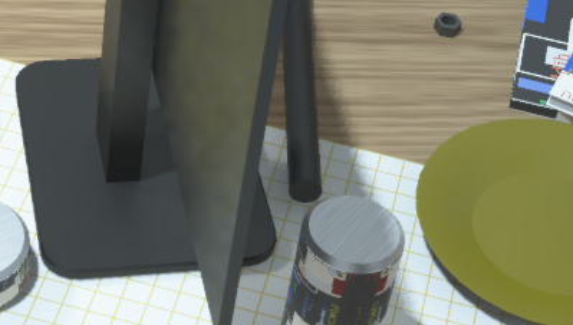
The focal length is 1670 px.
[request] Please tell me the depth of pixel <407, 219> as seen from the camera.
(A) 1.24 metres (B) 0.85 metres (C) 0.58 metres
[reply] A
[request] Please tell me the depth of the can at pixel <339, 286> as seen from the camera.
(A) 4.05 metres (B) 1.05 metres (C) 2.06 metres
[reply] B
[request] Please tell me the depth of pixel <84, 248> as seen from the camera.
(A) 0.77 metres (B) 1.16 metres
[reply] B
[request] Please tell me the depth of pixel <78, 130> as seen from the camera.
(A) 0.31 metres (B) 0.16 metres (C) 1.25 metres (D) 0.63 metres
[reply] C
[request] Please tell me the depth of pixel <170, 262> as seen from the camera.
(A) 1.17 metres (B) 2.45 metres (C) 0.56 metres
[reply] A
